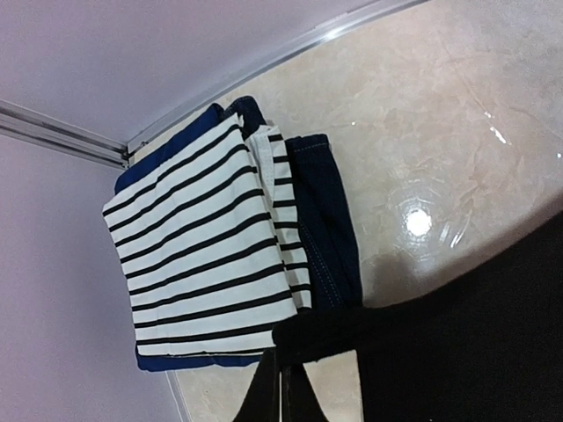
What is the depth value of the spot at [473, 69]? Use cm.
I'd estimate 23.3 centimeters.

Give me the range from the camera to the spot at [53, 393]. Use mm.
It's about 222 millimeters away.

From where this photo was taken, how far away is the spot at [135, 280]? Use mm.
It's roughly 285 millimeters from the lens.

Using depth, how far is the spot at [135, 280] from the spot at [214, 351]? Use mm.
The distance is about 125 millimeters.

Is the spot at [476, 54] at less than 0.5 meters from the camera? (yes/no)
yes

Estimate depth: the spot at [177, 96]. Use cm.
Close to 38.2 centimeters.

